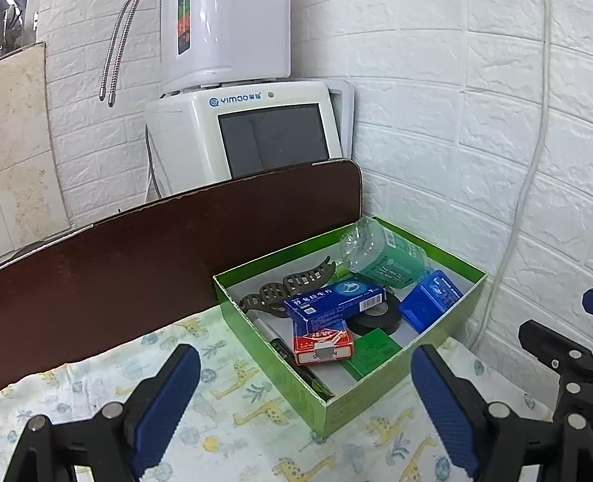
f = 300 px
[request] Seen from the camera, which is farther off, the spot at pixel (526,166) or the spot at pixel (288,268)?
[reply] spot at pixel (288,268)
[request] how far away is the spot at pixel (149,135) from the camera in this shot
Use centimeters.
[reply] 63.2
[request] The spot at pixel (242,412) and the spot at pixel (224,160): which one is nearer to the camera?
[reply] spot at pixel (242,412)
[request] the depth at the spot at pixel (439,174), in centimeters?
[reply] 36.0
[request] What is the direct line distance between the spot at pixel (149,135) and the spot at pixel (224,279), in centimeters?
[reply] 48.9
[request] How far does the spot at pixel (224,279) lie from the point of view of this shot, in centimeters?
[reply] 35.3
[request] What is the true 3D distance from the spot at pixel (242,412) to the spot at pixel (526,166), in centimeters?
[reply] 40.1
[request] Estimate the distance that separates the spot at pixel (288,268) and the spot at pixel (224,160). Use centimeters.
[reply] 16.6
